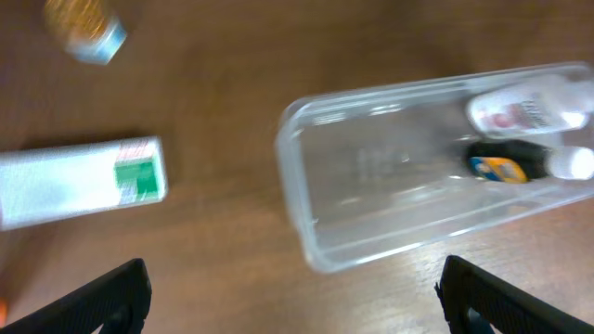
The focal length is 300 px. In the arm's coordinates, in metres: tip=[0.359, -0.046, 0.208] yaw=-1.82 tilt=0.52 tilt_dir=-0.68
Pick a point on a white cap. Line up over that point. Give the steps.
White cap: pixel (570, 160)
Spot straight below the gripper: (247, 203)
Gap right in the picture ≈ 0.272 m
Gap up in the picture ≈ 0.045 m
Picture right, in the arm's axes = (cos(yaw), sin(yaw)) = (cos(-1.82), sin(-1.82)) = (-0.247, -0.969)
Picture up, in the arm's axes = (-sin(yaw), cos(yaw)) = (0.969, -0.247)
Move = gap right · picture right + gap up · picture up = 0.272 · (-0.247, -0.969) + 0.045 · (0.969, -0.247) = (-0.024, -0.275) m
New position = tip + move = (0.359, -0.046) + (-0.024, -0.275) = (0.335, -0.321) m
Distance to move = √((-0.024)² + (-0.275)²) = 0.276 m
Lined up before the move (within 0.02 m)? 0.276 ≥ 0.02, so no
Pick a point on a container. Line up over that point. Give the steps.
Container: pixel (62, 182)
Spot straight below the gripper: (247, 203)
Gap right in the picture ≈ -0.153 m
Gap up in the picture ≈ 0.023 m
Picture right, in the arm's axes = (cos(yaw), sin(yaw)) = (cos(-1.82), sin(-1.82)) = (-0.247, -0.969)
Picture up, in the arm's axes = (-sin(yaw), cos(yaw)) = (0.969, -0.247)
Move = gap right · picture right + gap up · picture up = -0.153 · (-0.247, -0.969) + 0.023 · (0.969, -0.247) = (0.060, 0.143) m
New position = tip + move = (0.359, -0.046) + (0.060, 0.143) = (0.419, 0.097) m
Distance to move = √(0.060² + 0.143²) = 0.155 m
Lined up before the move (within 0.02 m)? 0.155 ≥ 0.02, so no
